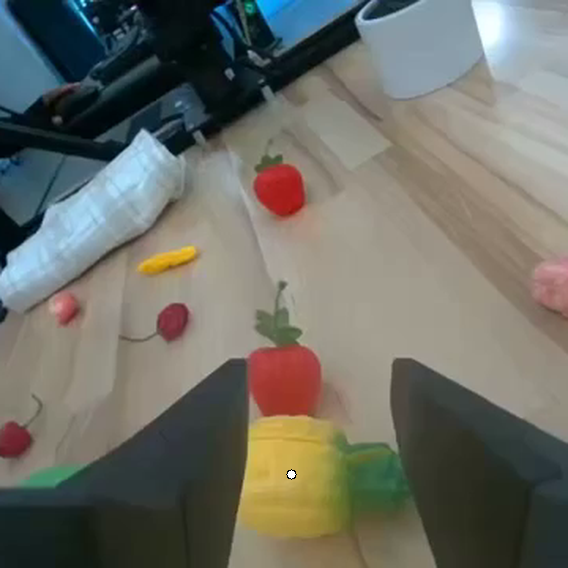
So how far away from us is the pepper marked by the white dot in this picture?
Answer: 7.7 in
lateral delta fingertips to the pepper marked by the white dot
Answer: left by 0.2 in
